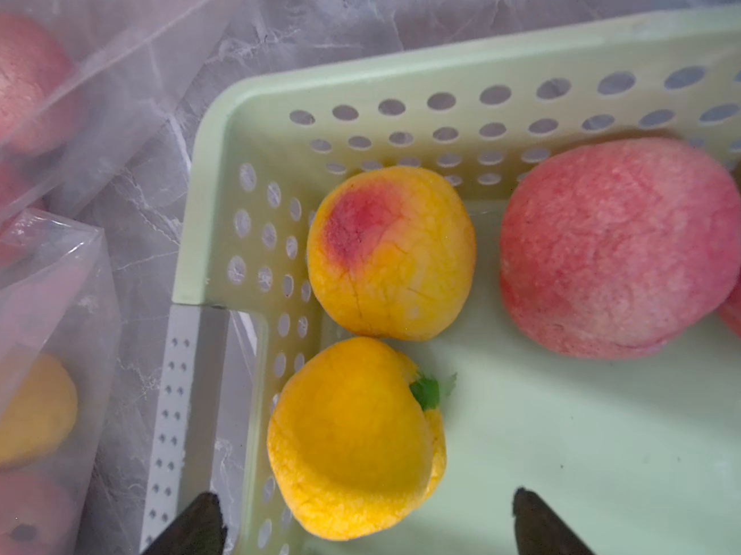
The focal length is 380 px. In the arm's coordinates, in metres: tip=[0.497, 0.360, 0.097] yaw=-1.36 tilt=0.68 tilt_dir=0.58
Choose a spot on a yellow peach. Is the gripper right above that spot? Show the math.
Yellow peach: at (355, 442)
Spot straight below the gripper: (388, 487)
Error right in the image ≈ -0.010 m
Error up in the image ≈ 0.012 m
Image right, in the arm's axes = (cos(yaw), sin(yaw)) = (cos(-1.36), sin(-1.36)) = (0.209, -0.978)
Image up, in the arm's axes = (-sin(yaw), cos(yaw)) = (0.978, 0.209)
Move = error right × image right + error up × image up = -0.010 × (0.209, -0.978) + 0.012 × (0.978, 0.209) = (0.010, 0.012) m
Target = tip + move = (0.497, 0.360) + (0.010, 0.012) = (0.507, 0.372) m
Length of the move = √(0.010² + 0.012²) = 0.016 m
Lined up (within 0.02 m)? 0.016 < 0.02, so yes
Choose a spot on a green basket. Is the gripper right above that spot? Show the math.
Green basket: at (482, 53)
Spot straight below the gripper: (388, 487)
Error right in the image ≈ 0.031 m
Error up in the image ≈ 0.108 m
Image right, in the arm's axes = (cos(yaw), sin(yaw)) = (cos(-1.36), sin(-1.36)) = (0.209, -0.978)
Image up, in the arm's axes = (-sin(yaw), cos(yaw)) = (0.978, 0.209)
Move = error right × image right + error up × image up = 0.031 × (0.209, -0.978) + 0.108 × (0.978, 0.209) = (0.112, -0.008) m
Target = tip + move = (0.497, 0.360) + (0.112, -0.008) = (0.609, 0.352) m
Length of the move = √(0.112² + (-0.008)²) = 0.112 m
Lined up (within 0.02 m)? 0.112 ≥ 0.02, so no
